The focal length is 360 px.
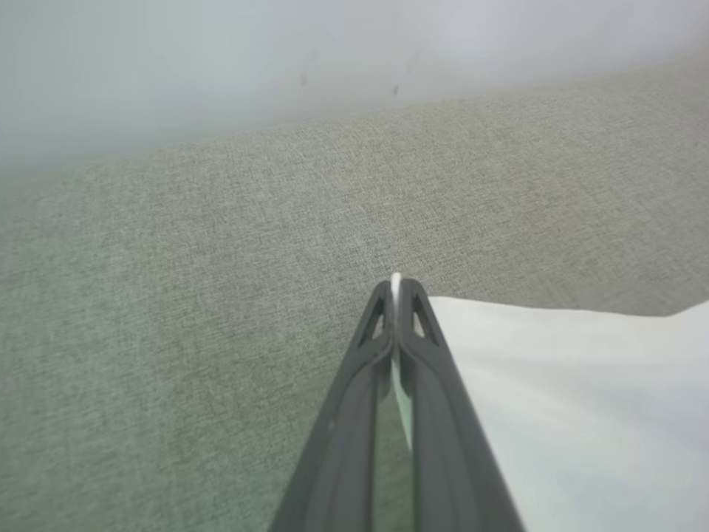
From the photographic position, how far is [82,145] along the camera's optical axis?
0.969 feet

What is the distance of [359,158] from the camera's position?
0.179 meters

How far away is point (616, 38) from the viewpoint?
393mm

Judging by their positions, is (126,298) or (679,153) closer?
(126,298)

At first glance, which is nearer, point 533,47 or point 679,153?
point 679,153

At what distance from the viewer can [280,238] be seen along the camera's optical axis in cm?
14.5

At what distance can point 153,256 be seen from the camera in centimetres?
14.0

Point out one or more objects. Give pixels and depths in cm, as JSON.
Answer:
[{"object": "pale wall", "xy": [215, 67], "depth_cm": 28.2}]

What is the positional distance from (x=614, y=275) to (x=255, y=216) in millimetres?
153

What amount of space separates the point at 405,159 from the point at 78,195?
0.144m

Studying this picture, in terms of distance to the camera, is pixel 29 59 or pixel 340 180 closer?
pixel 340 180

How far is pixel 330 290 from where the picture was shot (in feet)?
0.432

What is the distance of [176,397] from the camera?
0.359 ft

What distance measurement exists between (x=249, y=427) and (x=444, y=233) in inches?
4.02

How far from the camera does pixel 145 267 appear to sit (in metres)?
0.136

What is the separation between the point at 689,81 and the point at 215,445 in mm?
398

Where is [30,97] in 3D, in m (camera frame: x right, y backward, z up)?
(-0.218, -0.255, 0.114)

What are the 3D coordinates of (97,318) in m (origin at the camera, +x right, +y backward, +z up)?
(-0.085, -0.124, -0.017)
